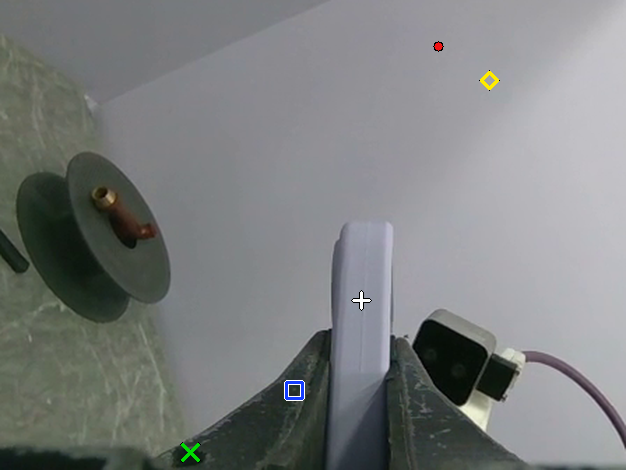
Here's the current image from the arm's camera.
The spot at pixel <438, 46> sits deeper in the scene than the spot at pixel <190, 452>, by 85 cm.
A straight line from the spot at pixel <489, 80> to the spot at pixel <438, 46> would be 10 cm long.
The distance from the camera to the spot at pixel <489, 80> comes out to 90 cm.
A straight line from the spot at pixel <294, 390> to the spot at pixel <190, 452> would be 3 cm long.
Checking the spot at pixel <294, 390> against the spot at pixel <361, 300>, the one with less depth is the spot at pixel <294, 390>.
